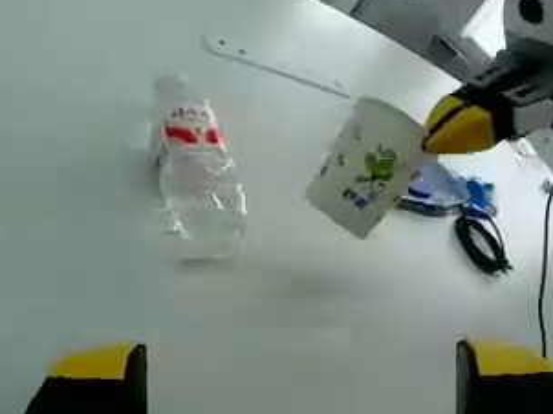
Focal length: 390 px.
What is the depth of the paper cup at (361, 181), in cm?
26.4
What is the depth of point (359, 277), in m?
0.352
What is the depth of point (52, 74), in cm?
30.1
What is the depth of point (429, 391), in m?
0.294
